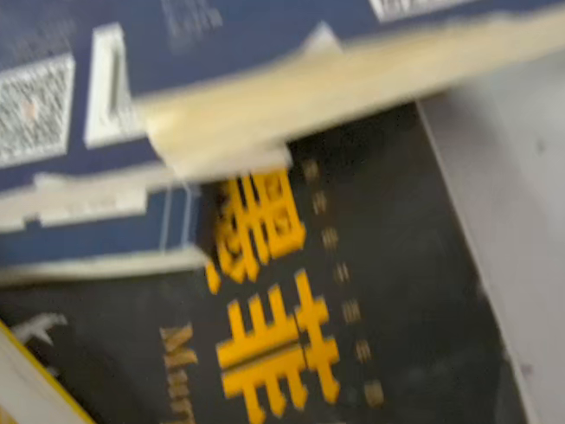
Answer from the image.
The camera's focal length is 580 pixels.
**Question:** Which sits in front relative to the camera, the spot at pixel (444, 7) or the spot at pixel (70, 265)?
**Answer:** spot at pixel (444, 7)

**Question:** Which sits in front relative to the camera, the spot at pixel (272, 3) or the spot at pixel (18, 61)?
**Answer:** spot at pixel (272, 3)

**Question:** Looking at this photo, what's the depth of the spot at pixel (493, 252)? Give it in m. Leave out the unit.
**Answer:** 0.128

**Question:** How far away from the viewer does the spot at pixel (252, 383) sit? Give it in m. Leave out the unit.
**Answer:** 0.126

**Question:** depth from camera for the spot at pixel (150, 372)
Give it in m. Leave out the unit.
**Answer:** 0.139

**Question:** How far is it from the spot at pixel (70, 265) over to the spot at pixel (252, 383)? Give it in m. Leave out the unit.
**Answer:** 0.057

